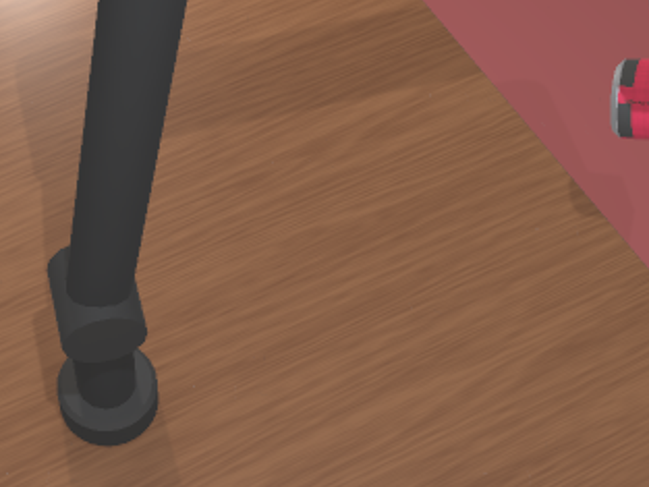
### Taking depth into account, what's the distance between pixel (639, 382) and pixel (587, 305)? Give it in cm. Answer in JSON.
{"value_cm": 7.2}

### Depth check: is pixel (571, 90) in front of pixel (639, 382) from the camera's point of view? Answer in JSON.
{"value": false}

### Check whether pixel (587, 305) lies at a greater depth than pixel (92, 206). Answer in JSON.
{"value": true}

